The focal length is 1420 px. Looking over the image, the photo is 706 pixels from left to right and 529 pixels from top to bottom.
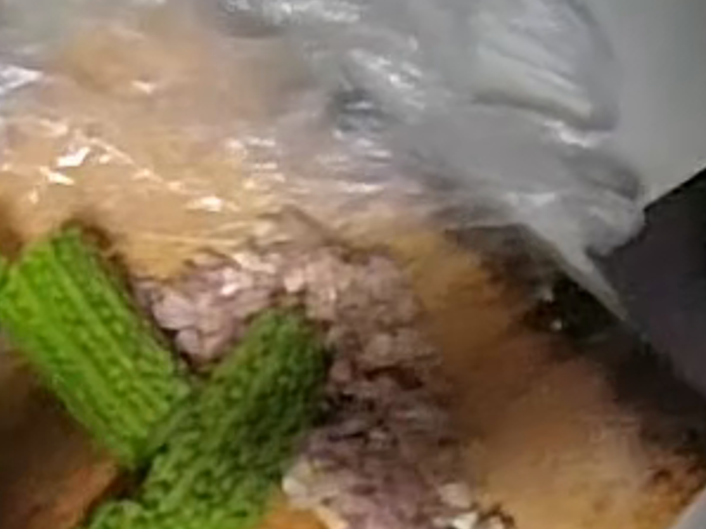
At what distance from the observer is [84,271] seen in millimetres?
469

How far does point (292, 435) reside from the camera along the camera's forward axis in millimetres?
451

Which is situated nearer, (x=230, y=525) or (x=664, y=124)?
(x=230, y=525)

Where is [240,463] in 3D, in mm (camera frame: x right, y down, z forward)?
(-35, 62, 445)

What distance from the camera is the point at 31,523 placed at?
0.473 m

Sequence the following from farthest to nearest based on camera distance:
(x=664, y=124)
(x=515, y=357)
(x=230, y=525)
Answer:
1. (x=664, y=124)
2. (x=515, y=357)
3. (x=230, y=525)

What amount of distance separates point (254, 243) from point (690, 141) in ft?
0.588

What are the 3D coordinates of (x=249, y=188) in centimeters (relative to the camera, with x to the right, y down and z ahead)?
(-3.8, -2.8, 51.7)

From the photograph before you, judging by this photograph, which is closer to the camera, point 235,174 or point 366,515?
point 366,515

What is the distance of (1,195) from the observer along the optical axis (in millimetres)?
512

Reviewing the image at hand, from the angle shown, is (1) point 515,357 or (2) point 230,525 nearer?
(2) point 230,525

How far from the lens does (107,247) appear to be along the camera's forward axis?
512 mm

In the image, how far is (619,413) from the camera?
1.641 ft

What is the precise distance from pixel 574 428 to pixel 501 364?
33mm

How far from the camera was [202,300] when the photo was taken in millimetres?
485

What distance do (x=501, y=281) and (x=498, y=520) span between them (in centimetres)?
8.5

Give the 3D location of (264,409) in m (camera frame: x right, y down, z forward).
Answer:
(-0.028, 0.046, 0.451)

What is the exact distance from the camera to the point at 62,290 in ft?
1.531

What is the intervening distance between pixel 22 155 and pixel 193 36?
0.076m

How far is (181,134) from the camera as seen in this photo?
51.6 cm

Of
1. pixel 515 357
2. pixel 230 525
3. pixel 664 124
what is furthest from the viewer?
pixel 664 124

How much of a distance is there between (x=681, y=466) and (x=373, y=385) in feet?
0.361

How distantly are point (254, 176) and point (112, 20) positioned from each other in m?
0.077
